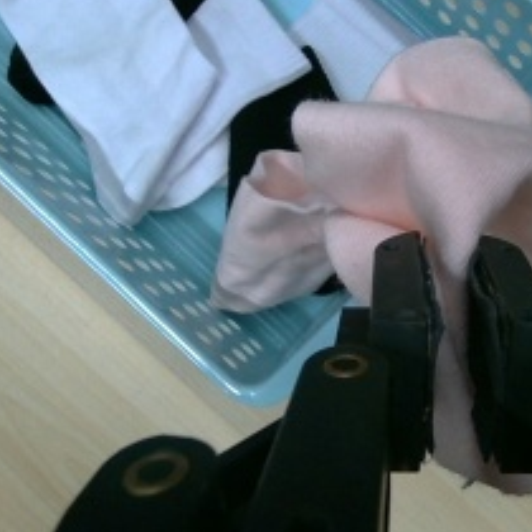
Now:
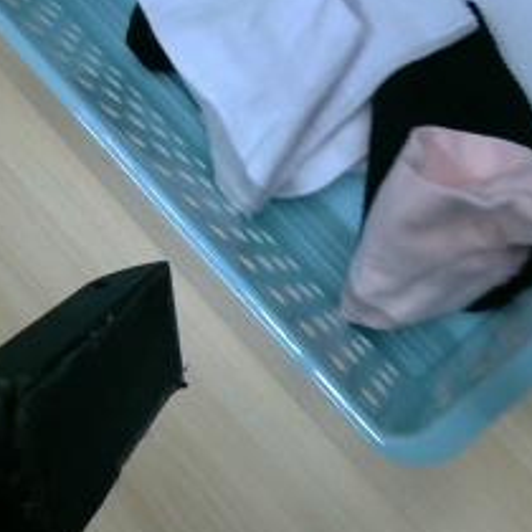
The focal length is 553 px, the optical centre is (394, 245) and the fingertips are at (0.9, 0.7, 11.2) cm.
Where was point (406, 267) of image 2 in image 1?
[257, 262]
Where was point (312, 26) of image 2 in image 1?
[175, 69]
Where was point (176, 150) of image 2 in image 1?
[60, 175]
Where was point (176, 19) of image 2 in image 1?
[54, 60]
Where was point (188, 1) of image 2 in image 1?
[65, 44]
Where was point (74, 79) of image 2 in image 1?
out of view
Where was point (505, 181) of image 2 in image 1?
[318, 193]
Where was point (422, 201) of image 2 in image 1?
[258, 211]
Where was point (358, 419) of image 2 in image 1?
[218, 377]
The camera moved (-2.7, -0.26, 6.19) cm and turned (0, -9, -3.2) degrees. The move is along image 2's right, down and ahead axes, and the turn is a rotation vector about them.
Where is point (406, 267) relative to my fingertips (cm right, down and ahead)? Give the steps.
Same point in image 1: (257, 262)
Lens distortion: small
Corrected for the turn = (257, 262) rotated by (0, 9, 3.2) degrees = (346, 256)
Parallax in x = 346 - 406 = -60 px
Pixels from centre = 346 - 394 = -48 px
Depth = (focal length * move right - pixels from centre * move ahead) / parallax = (553 * (-2.7) - (-48) * 6.19) / (-60) = (-1493.1 - (-297.12)) / (-60) = -1195.98 / (-60) = 19.9 cm
Right of the camera = (x - centre x) * depth / focal length = (406 - 394) * 19.9 / 553 = 0.4 cm
Down from the camera = (y - centre y) * depth / focal length = (267 - 245) * 19.9 / 553 = 0.8 cm
Offset = (right, down, depth) - fingertips = (0.4, 0.8, 19.9) - (0.9, 0.7, 11.2) = (-0.5, 0.1, 8.7) cm
Would closing now pinch that exact spot? no
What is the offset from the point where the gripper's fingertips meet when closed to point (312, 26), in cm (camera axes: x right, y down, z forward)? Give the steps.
Same point in image 1: (175, 69)
Lens distortion: small
Corrected for the turn = (175, 69) rotated by (0, 9, 3.2) degrees = (280, 68)
Parallax in y = 68 - 26 = 42 px
Pixels from centre = 68 - 245 = -177 px
Depth = (focal length * move down - pixels from centre * move ahead) / parallax = (553 * (-0.26) - (-177) * 6.19) / 42 = (-143.78 - (-1095.63)) / 42 = 951.85 / 42 = 22.7 cm
Right of the camera = (x - centre x) * depth / focal length = (312 - 394) * 22.7 / 553 = -3.4 cm
Down from the camera = (y - centre y) * depth / focal length = (26 - 245) * 22.7 / 553 = -9.0 cm
Offset = (right, down, depth) - fingertips = (-3.4, -9.0, 22.7) - (0.9, 0.7, 11.2) = (-4.3, -9.7, 11.5) cm
Would closing now pinch that exact spot? no
